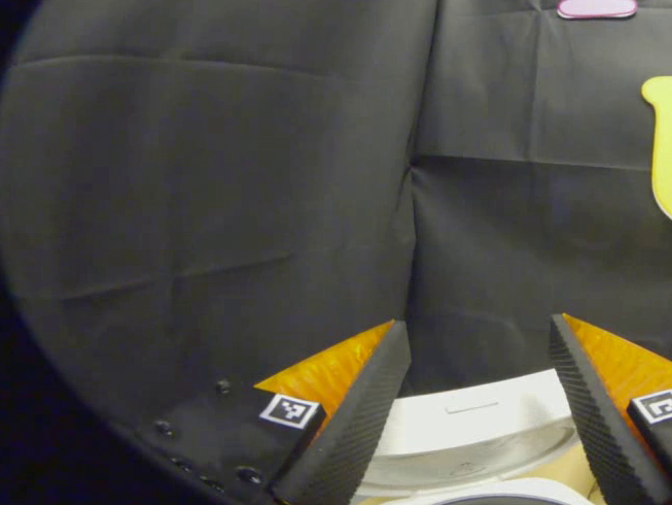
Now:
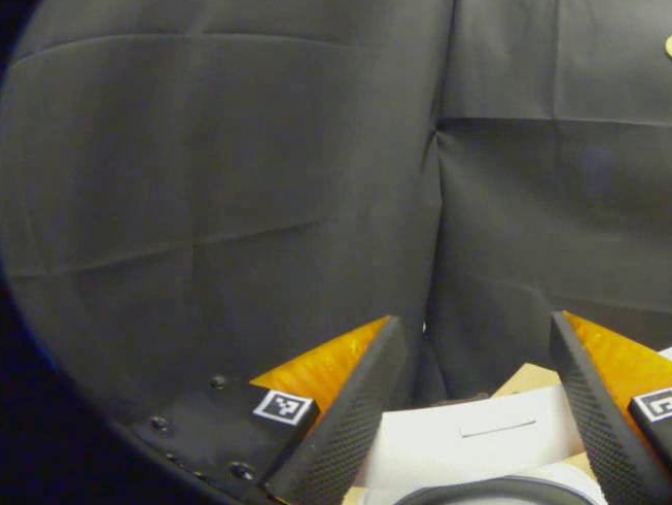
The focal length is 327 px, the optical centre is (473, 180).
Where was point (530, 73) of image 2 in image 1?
[500, 110]
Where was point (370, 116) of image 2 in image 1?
[351, 146]
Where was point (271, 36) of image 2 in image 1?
[263, 66]
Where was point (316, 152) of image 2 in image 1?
[301, 178]
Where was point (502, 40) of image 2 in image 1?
[476, 77]
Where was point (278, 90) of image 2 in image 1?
[268, 119]
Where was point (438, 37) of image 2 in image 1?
[416, 71]
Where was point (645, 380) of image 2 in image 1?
on the gripper
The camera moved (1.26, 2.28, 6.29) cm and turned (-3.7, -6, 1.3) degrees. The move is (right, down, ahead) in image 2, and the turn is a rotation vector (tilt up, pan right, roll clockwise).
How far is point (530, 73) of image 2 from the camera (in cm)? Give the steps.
In image 1: (500, 110)
Lens distortion: too large to triangulate
Estimated depth ≈ 66.5 cm
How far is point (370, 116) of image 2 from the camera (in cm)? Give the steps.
In image 1: (351, 146)
Lens distortion: too large to triangulate
Estimated depth ≈ 62.5 cm
